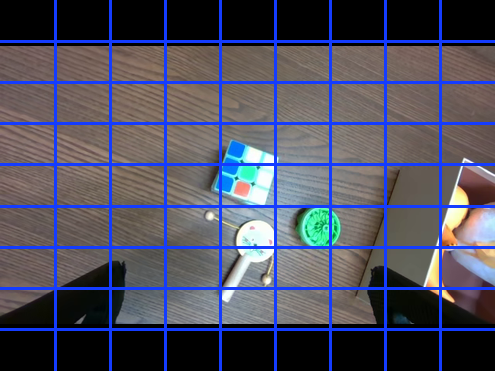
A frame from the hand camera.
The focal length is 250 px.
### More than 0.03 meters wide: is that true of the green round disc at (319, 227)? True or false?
true

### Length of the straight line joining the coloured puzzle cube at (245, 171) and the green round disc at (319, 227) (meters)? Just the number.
0.121

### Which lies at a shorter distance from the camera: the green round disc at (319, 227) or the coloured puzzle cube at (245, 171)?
coloured puzzle cube

